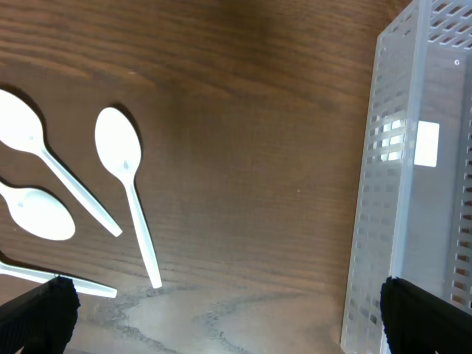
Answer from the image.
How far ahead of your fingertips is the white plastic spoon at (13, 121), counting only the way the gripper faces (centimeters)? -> 20.9 centimetres more.
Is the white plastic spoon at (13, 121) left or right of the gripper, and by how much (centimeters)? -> Around 18.8 centimetres to the left.
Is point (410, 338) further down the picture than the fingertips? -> Yes.
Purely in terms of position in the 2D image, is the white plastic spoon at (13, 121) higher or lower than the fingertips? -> The white plastic spoon at (13, 121) is higher in the 2D image.
